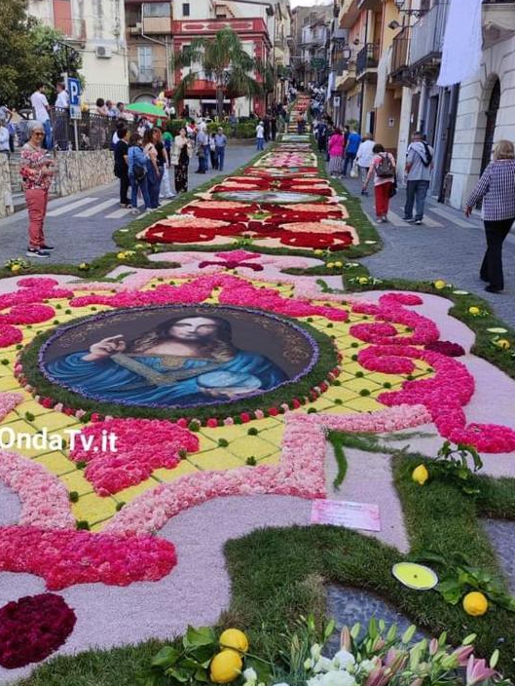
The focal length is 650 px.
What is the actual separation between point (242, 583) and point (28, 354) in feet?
11.7

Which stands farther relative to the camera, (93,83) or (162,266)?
(93,83)

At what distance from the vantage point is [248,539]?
3379mm

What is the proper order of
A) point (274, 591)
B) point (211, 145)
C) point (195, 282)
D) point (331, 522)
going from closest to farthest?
point (274, 591)
point (331, 522)
point (195, 282)
point (211, 145)

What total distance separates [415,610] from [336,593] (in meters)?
0.37

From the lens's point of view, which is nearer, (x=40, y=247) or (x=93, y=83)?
(x=40, y=247)

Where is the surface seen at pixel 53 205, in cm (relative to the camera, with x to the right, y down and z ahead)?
(-555, -373, 1765)

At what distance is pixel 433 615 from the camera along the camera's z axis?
2.82m

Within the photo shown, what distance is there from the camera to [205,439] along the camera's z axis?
4.47 metres

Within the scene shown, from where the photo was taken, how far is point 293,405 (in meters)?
4.98

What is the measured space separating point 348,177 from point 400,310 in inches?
767

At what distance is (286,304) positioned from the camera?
7514 mm

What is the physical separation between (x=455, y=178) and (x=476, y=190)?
34.0ft

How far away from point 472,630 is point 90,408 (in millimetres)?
3036

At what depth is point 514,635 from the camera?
272 cm

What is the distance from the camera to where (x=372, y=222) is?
48.3 ft

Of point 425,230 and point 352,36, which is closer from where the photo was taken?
point 425,230

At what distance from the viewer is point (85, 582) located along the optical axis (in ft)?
9.94

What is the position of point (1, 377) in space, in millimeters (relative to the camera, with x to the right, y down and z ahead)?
(-2157, 291, 5417)

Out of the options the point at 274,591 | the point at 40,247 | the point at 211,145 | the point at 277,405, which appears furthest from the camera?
the point at 211,145

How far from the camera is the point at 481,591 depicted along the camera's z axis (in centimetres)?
290

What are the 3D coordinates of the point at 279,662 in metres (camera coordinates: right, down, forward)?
(0.09, 1.24, 2.51)

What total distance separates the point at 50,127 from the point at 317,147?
84.2 ft
